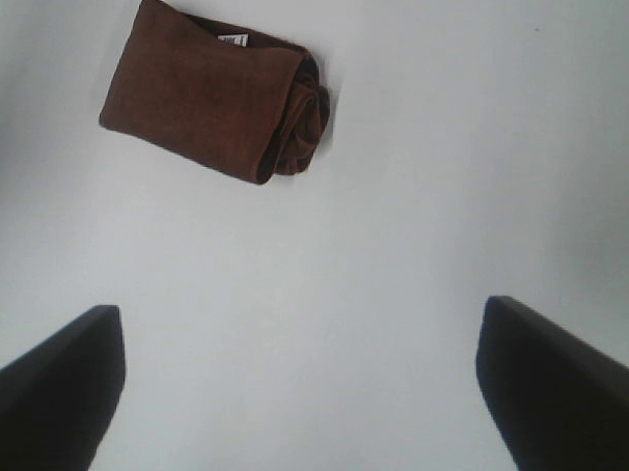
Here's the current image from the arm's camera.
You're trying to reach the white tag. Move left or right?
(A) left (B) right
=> (A) left
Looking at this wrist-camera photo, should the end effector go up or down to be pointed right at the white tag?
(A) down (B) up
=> (B) up
